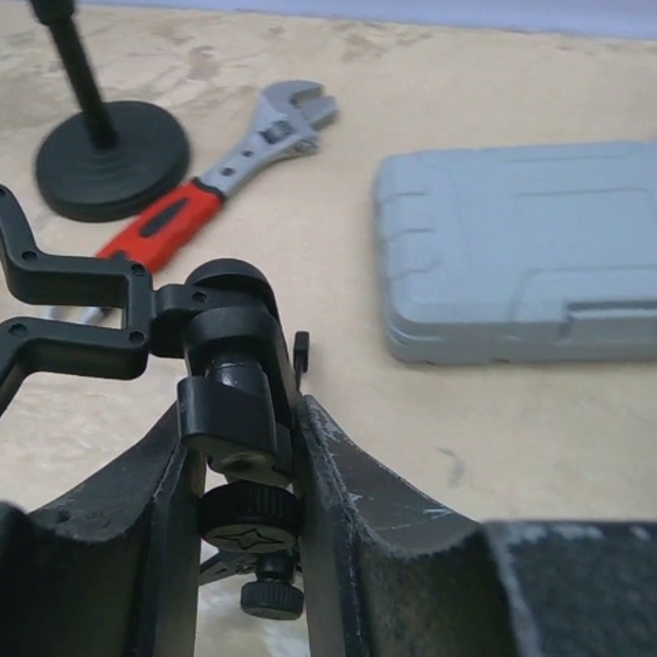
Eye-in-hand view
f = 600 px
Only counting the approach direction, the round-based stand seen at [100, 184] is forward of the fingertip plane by 0.254 m.
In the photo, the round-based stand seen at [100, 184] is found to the left of the gripper.
